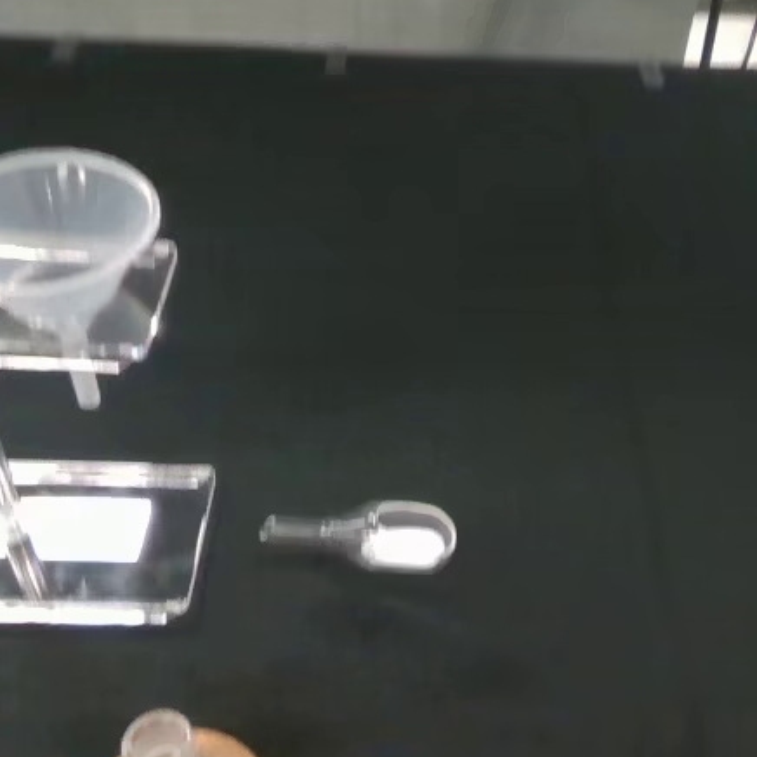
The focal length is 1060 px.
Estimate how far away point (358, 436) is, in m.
0.64
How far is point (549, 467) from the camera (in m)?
0.63
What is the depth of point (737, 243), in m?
0.81
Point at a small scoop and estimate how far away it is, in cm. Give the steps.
Location: (363, 537)
Opposite edges: (261, 528), (455, 539)
Apparent span = sqrt((455 - 261)^2 + (539 - 528)^2) = 194 px
Physical span ≈ 10.7 cm
Depth = focal length * physical span / apparent span = 1060 * 10.7 / 194 = 58.5 cm
